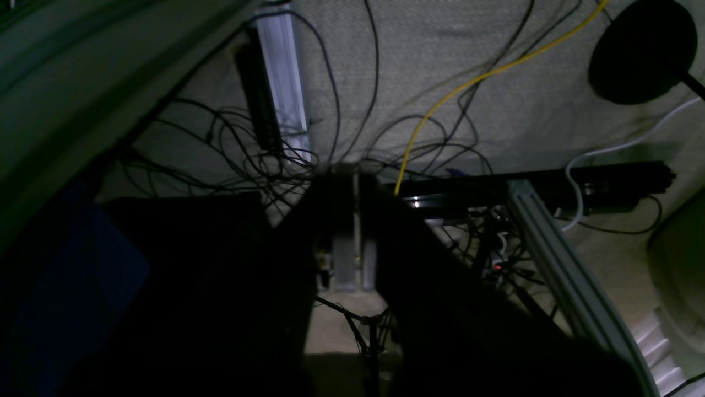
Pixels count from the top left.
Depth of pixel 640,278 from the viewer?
1.009 m.
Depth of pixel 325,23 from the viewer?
0.481 m.
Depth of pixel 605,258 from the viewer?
0.915 m.
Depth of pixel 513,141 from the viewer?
0.649 m.
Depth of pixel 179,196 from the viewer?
0.735 m.
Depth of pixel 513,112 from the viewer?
0.601 m.
